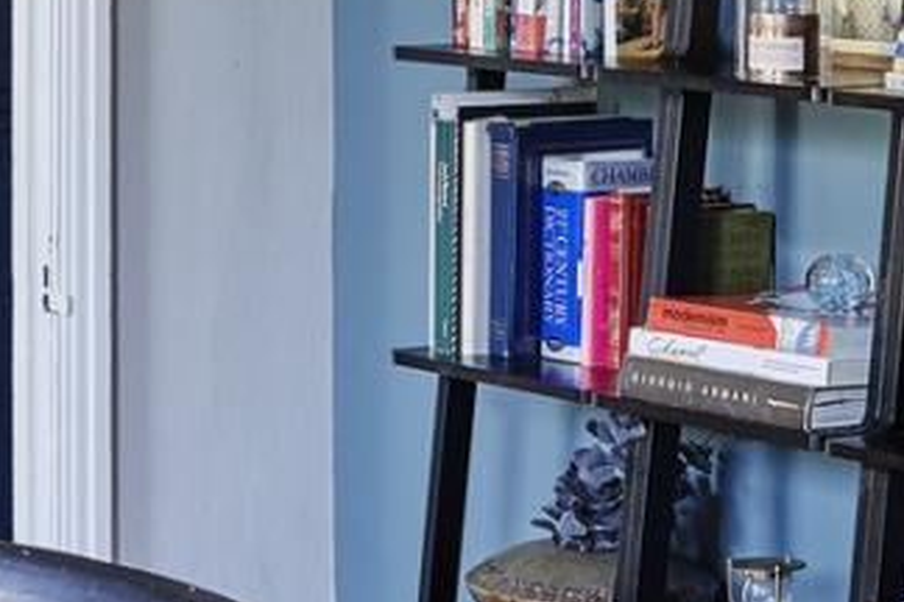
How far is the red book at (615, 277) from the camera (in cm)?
441.4
